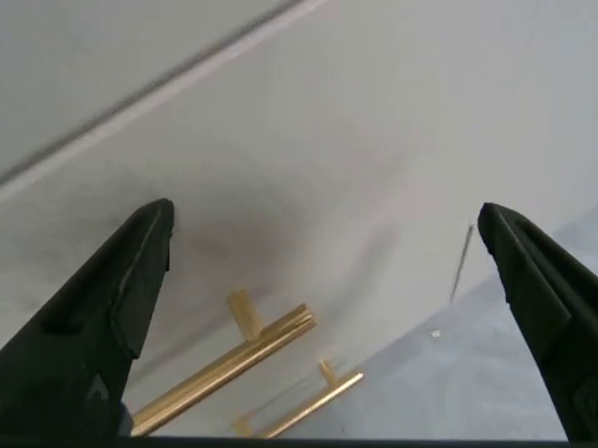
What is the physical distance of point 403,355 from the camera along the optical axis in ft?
1.933

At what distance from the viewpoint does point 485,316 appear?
0.581 meters

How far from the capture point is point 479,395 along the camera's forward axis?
0.540 meters

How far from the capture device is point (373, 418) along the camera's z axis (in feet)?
1.839

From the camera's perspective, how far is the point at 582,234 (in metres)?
0.598

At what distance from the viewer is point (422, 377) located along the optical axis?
56.7cm

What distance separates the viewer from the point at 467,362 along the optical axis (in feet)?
1.835

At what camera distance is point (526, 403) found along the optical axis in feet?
1.712
